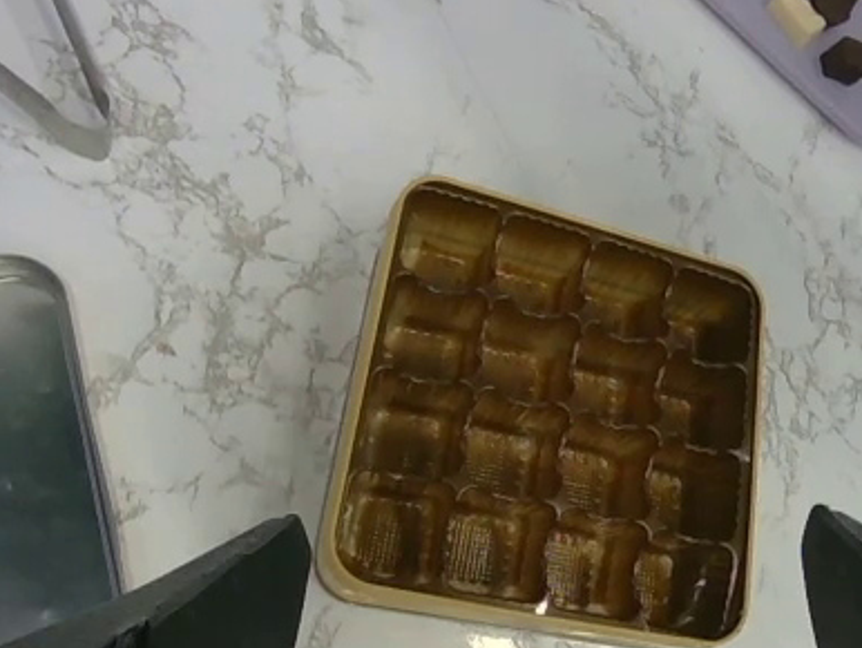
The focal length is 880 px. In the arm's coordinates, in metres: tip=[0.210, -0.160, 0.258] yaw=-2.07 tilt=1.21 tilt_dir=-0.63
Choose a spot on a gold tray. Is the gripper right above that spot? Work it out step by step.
Gold tray: at (543, 423)
Spot straight below the gripper: (364, 640)
Offset right in the image ≈ 0.070 m
Offset up in the image ≈ 0.095 m
Image right, in the arm's axes = (cos(yaw), sin(yaw)) = (cos(-2.07), sin(-2.07)) = (-0.479, -0.878)
Image up, in the arm's axes = (-sin(yaw), cos(yaw)) = (0.878, -0.479)
Move = offset right × image right + offset up × image up = 0.070 × (-0.479, -0.878) + 0.095 × (0.878, -0.479) = (0.050, -0.107) m
New position = tip + move = (0.210, -0.160) + (0.050, -0.107) = (0.260, -0.267) m
Distance to move = √(0.050² + (-0.107)²) = 0.118 m
Lined up (within 0.02 m)? 0.118 ≥ 0.02, so no
